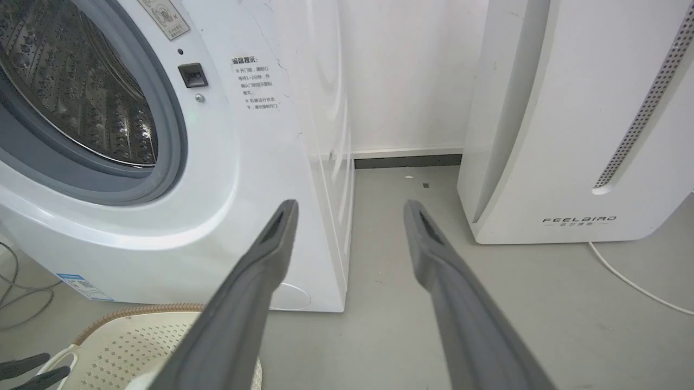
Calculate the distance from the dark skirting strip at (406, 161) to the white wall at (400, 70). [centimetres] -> 29.5 cm
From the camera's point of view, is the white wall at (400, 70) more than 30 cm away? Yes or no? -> yes
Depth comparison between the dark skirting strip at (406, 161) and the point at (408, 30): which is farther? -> the dark skirting strip at (406, 161)
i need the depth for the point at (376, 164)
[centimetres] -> 92.7 cm
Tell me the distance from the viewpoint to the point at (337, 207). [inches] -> 18.8 in
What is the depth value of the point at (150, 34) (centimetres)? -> 23.7 cm
